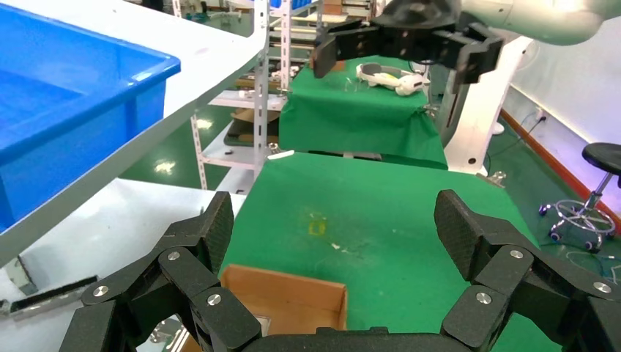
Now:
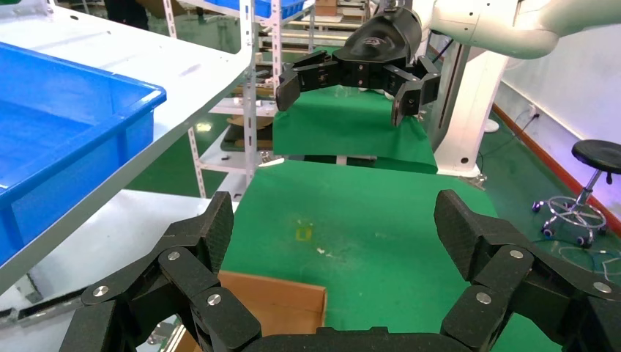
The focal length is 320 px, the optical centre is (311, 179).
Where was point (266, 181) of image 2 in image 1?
[276, 173]
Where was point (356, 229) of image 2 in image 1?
[372, 224]
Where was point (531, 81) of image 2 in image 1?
[538, 84]
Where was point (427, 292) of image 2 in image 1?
[451, 292]
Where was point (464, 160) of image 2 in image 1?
[471, 161]
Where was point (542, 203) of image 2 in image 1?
[549, 206]
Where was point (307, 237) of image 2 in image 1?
[321, 232]
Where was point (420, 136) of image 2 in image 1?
[431, 133]
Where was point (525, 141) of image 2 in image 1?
[530, 144]
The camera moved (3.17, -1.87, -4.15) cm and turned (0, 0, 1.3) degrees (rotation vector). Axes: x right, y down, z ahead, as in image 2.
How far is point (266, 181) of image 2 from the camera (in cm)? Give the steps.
Match in image 1: (276, 173)
Lens distortion: small
Without the rotation = (276, 173) rotated by (0, 0, -1.3) degrees = (276, 174)
Parallax in x = 276 - 266 = 10 px
Pixels from centre = 276 - 311 = -35 px
Depth = (focal length * move right - pixels from centre * move ahead) / parallax = (320 * 3.17 - (-35) * (-4.15)) / 10 = (1014.4 - 145.25) / 10 = 869.15 / 10 = 86.9 cm
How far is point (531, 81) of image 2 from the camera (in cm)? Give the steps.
Match in image 1: (538, 84)
Lens distortion: small
Without the rotation = (538, 84) rotated by (0, 0, -1.3) degrees = (536, 79)
Parallax in x = 536 - 531 = 5 px, too small to triangulate
Estimated depth ≈ 374.7 cm
